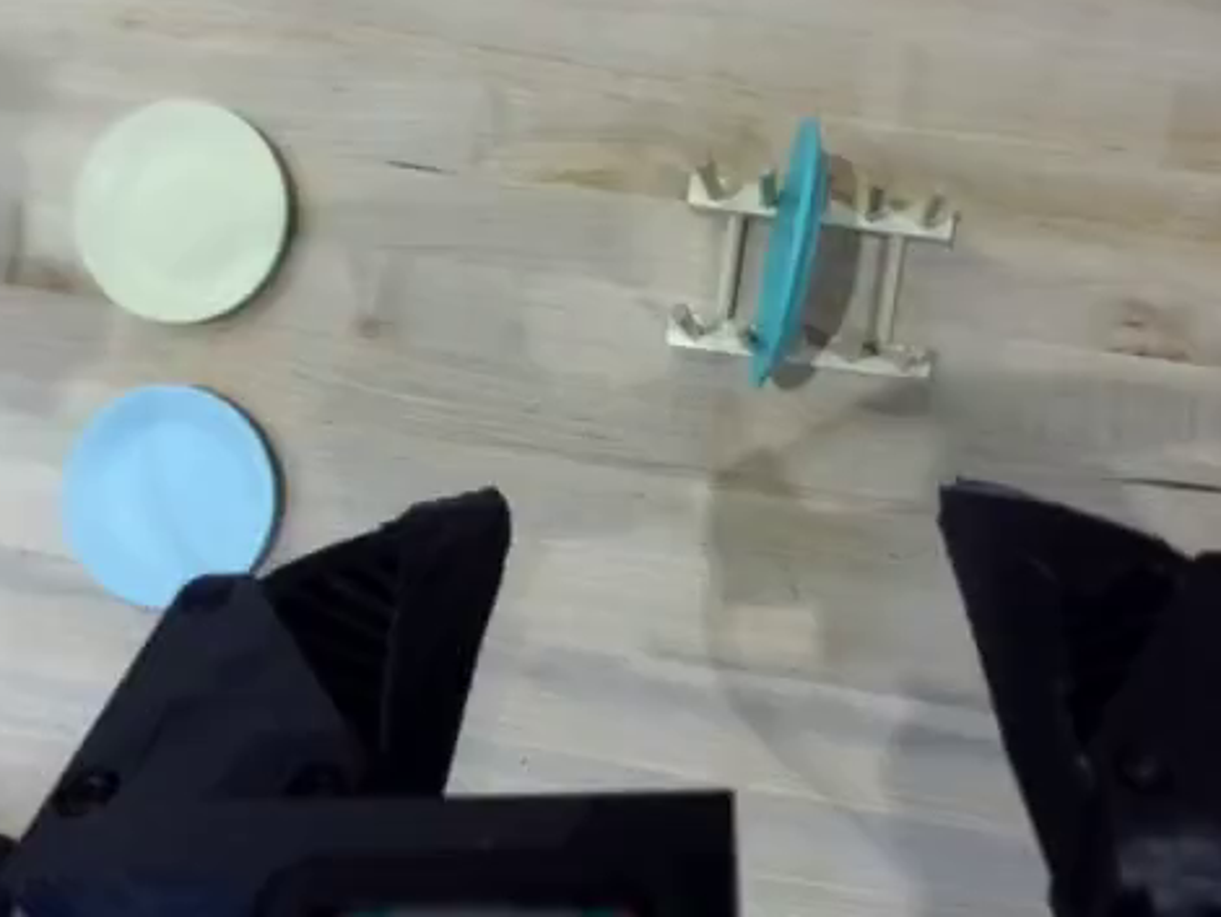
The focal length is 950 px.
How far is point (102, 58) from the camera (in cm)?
50.0
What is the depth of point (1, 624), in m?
0.50
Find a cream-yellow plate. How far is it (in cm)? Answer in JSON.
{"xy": [183, 198], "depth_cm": 49.4}
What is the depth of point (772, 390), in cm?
46.7
